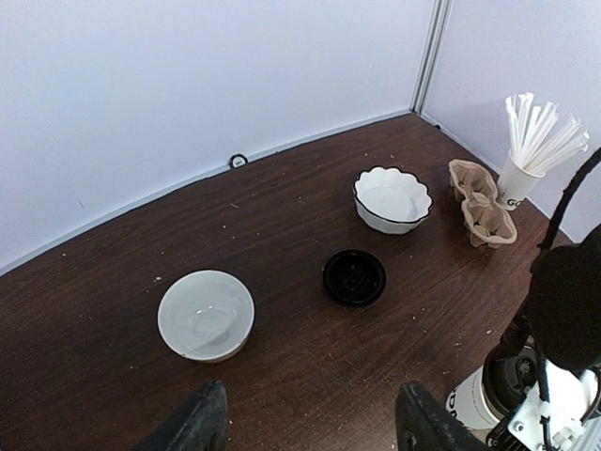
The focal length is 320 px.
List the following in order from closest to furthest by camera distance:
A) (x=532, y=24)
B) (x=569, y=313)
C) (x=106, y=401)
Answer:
(x=569, y=313), (x=106, y=401), (x=532, y=24)

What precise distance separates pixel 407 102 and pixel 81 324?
928mm

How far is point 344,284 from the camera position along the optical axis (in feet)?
1.46

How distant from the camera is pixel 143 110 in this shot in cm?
45.7

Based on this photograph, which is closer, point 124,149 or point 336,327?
point 336,327

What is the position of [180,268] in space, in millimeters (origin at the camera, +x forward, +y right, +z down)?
(456, -196, 51)

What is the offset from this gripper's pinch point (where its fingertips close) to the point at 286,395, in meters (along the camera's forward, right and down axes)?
(0.257, -0.028, 0.141)

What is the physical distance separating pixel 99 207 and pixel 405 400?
62.0 cm

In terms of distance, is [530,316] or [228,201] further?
[228,201]

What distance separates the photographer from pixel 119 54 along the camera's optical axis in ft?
1.21

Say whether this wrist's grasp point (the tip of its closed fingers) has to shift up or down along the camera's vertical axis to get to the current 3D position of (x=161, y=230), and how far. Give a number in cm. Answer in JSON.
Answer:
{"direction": "up", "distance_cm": 6.0}

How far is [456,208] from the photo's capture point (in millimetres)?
573

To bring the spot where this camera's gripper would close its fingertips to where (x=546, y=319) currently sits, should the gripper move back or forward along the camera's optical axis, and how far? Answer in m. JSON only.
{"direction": "forward", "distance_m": 0.025}

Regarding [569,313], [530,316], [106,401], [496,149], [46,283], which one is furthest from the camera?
[496,149]

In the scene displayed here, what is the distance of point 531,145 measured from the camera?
0.49 meters

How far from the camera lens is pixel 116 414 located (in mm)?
307

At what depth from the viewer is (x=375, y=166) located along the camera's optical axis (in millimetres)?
635

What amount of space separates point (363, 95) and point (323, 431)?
0.71 metres

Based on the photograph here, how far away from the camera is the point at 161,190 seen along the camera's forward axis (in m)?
0.57

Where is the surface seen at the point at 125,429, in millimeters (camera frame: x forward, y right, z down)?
(297, -229, 243)

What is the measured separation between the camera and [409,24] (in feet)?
2.06

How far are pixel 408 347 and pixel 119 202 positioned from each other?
56.7 cm

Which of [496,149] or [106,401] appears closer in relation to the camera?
[106,401]

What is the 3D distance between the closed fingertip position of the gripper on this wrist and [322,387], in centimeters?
29.7

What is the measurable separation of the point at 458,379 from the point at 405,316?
12.0 centimetres

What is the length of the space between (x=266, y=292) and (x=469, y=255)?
347 millimetres

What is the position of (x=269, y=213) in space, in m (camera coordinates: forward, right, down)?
(0.535, -0.066, -0.036)
